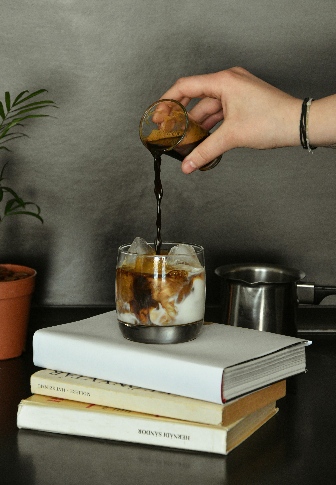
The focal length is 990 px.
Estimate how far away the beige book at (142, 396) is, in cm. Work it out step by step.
Endpoints: (30, 383), (283, 396)
True span ≈ 23.0 cm
Apparent span = √((283 − 30)² + (396 − 383)²) = 253 px
Depth = focal length × true span / apparent span = 990 × 23.0 / 253 = 90.0 cm
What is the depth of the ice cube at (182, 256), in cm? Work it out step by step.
Endpoints: (166, 260), (200, 263)
True span ≈ 3.3 cm
Apparent span = √((200 − 166)² + (263 − 260)²) = 34 px
Depth = focal length × true span / apparent span = 990 × 3.3 / 34 = 96.1 cm
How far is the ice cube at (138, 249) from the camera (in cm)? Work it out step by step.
Endpoints: (122, 265), (146, 242)
True span ≈ 3.3 cm
Apparent span = √((146 − 122)² + (265 − 242)²) = 33 px
Depth = focal length × true span / apparent span = 990 × 3.3 / 33 = 99.0 cm
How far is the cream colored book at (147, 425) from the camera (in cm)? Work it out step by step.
Endpoints: (17, 409), (273, 416)
True span ≈ 23.0 cm
Apparent span = √((273 − 17)² + (416 − 409)²) = 256 px
Depth = focal length × true span / apparent span = 990 × 23.0 / 256 = 88.9 cm
